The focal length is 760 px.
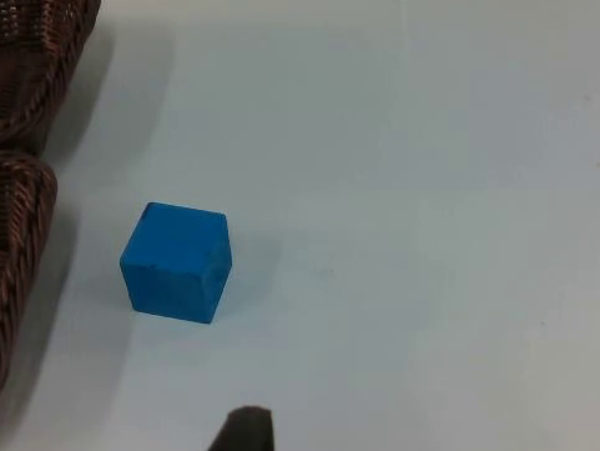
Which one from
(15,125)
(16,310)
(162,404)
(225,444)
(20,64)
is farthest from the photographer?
(20,64)

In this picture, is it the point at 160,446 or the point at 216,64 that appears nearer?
the point at 160,446

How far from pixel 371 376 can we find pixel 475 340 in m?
0.07

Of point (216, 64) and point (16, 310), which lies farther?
point (216, 64)

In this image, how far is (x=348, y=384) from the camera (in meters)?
0.44

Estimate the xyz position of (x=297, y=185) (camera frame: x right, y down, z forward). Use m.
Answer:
(-0.002, -0.029, 0.544)

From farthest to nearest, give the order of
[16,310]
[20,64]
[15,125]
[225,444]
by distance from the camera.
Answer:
[20,64] → [15,125] → [16,310] → [225,444]

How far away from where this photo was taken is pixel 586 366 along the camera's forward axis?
44.2 cm

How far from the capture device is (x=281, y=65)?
63.6 cm

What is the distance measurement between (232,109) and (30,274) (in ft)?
0.77

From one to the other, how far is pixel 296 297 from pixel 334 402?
0.08 metres

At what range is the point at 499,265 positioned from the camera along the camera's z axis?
1.619ft

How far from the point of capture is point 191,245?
0.44 m

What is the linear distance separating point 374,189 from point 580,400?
19.8 centimetres

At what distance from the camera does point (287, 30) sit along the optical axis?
2.190ft

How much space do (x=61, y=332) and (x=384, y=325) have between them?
19.7 cm

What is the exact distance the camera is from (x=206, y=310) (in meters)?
0.46

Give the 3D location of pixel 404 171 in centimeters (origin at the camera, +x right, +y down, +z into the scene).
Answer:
(7.6, -3.9, 55.2)

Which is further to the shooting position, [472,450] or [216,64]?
[216,64]

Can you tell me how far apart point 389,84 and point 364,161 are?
9.3cm

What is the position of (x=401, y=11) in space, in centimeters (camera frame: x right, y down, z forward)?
(9.0, -18.9, 68.4)

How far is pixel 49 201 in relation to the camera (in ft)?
1.47

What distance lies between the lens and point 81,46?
554 millimetres
